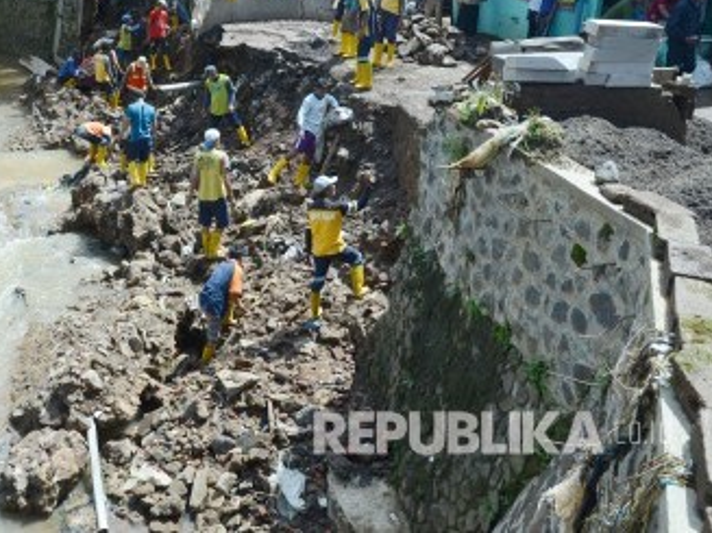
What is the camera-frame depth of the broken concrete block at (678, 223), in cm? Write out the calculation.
Opposite edges: (655, 226), (698, 226)
Actual span parallel to the image plane ≈ 24.1 cm
Span in pixels = 698 − 655 = 43 px
Focal length ≈ 860 px
Depth = focal length × actual span ÷ span in pixels = 860 × 24.1 ÷ 43 = 482.0 cm
